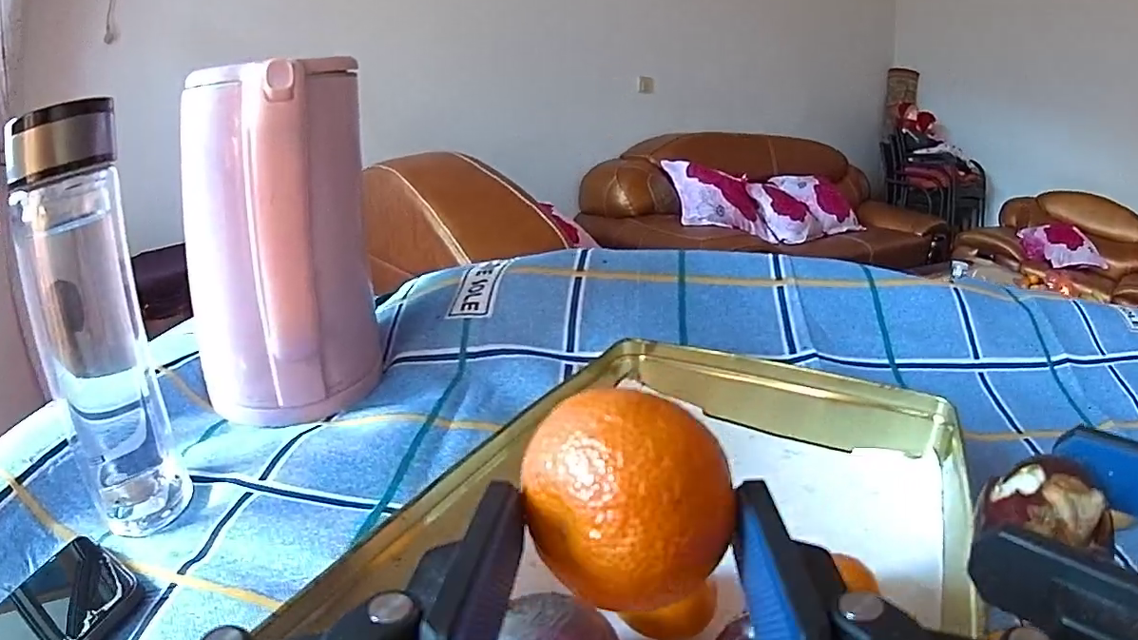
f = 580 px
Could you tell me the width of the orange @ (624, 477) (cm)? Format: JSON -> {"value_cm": 4.0}
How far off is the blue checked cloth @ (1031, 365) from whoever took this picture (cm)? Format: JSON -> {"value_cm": 38.3}
